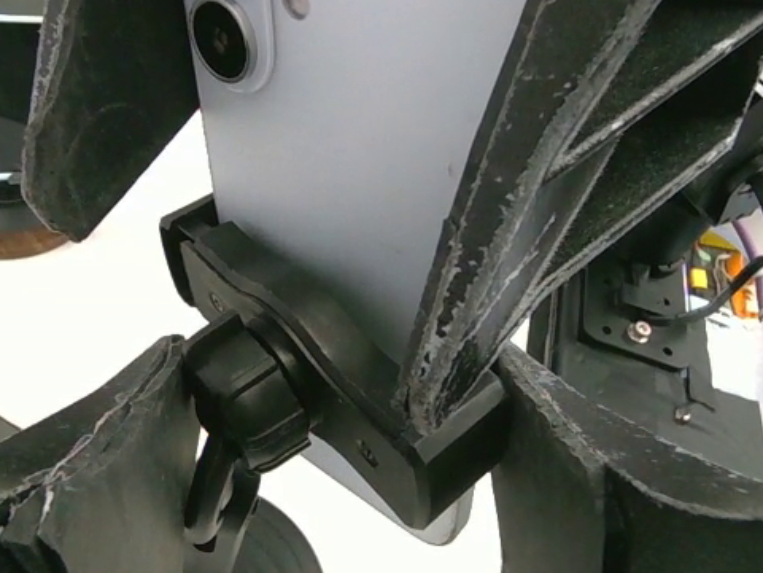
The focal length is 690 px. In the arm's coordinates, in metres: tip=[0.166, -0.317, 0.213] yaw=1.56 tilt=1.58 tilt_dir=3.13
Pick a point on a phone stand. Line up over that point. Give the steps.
Phone stand: at (253, 390)
Where the gripper would land: (347, 354)
Offset right in the picture ≈ -0.021 m
Offset up in the picture ≈ -0.026 m
Picture right, in the arm's axes = (cos(yaw), sin(yaw)) = (cos(1.56), sin(1.56)) = (0.011, 1.000)
Picture up, in the arm's axes = (-sin(yaw), cos(yaw)) = (-1.000, 0.011)
Move = offset right × picture right + offset up × picture up = -0.021 × (0.011, 1.000) + (-0.026) × (-1.000, 0.011) = (0.026, -0.021) m
Goal = tip + move = (0.166, -0.317) + (0.026, -0.021) = (0.192, -0.338) m
Distance to move = √(0.026² + (-0.021)²) = 0.033 m
Lined up to begin with (within 0.02 m)? 0.033 ≥ 0.02, so no
